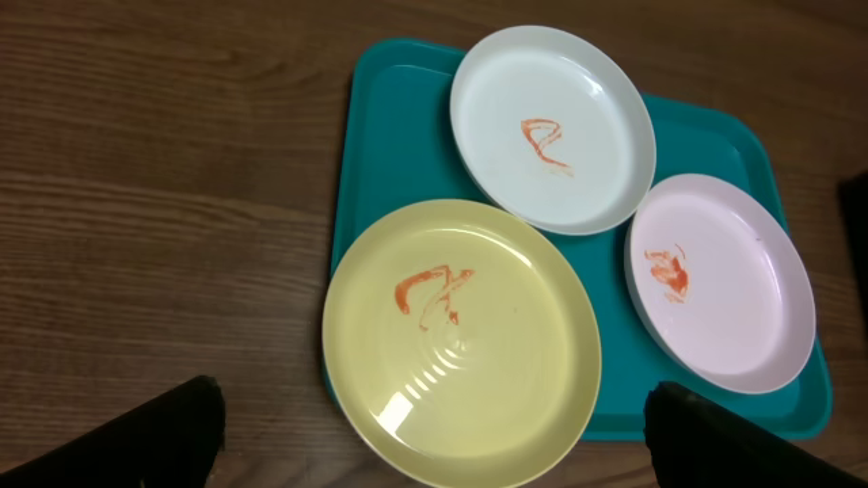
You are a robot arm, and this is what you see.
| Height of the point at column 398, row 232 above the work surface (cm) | 1.9 |
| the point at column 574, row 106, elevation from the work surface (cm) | 1.7 |
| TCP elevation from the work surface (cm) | 19.6 |
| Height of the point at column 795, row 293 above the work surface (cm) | 1.7 |
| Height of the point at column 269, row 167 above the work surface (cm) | 0.0 |
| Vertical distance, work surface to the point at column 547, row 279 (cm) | 1.8 |
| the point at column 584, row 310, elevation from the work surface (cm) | 2.8 |
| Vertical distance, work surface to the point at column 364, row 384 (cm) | 1.7 |
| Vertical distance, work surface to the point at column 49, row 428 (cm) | 0.0 |
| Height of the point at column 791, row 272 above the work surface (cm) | 1.9 |
